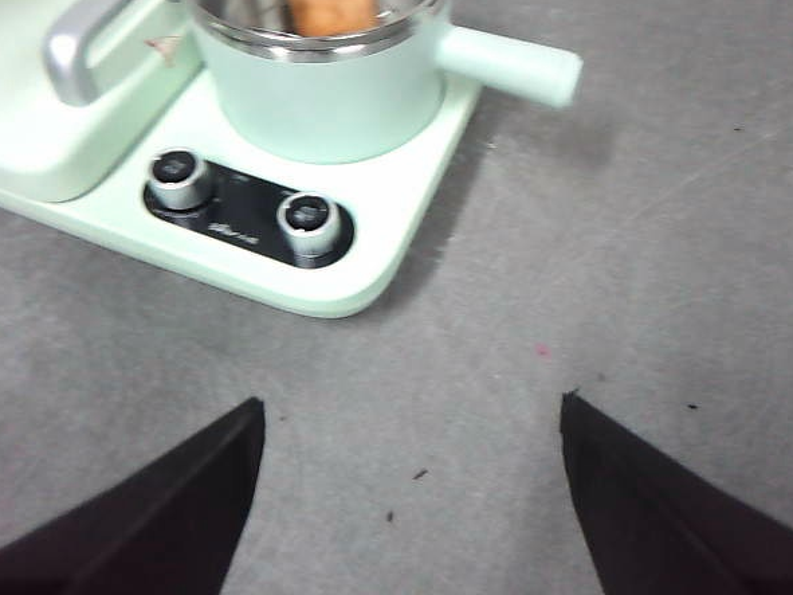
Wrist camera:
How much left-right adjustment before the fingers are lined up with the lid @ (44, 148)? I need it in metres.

About 0.206 metres left.

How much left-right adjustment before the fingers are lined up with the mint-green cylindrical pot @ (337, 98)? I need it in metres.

About 0.042 metres left.

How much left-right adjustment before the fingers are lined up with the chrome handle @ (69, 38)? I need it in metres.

About 0.190 metres left.

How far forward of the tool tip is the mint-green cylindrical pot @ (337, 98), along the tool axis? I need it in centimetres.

24.5 centimetres more.

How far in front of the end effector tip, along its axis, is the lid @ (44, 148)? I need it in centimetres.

23.9 centimetres or so.

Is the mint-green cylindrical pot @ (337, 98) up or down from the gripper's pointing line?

Shift up.

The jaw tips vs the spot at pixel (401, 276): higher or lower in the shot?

In the shot, the jaw tips appear lower than the spot at pixel (401, 276).

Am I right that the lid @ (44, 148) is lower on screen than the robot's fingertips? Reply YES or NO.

NO.

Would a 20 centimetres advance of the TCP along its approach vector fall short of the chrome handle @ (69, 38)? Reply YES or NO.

YES

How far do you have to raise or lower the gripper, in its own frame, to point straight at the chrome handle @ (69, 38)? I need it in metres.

The gripper should go 0.070 metres up.

